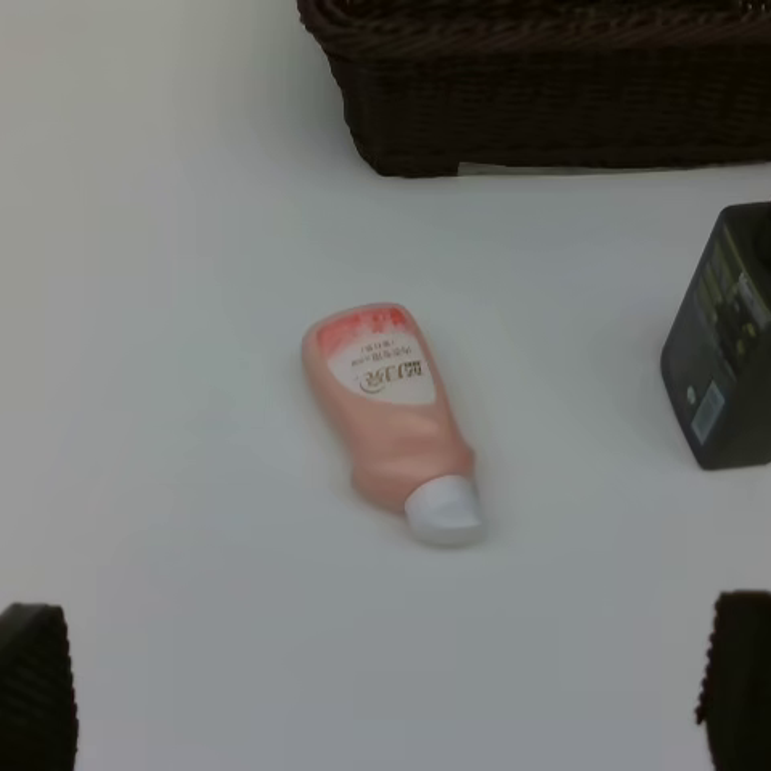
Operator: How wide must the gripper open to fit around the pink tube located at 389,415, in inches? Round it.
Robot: 2 in.
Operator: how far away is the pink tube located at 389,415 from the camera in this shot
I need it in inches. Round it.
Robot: 16 in.
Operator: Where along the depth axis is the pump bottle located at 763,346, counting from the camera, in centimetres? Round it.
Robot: 35 cm.
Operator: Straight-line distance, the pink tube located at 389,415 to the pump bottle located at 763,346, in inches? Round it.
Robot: 6 in.
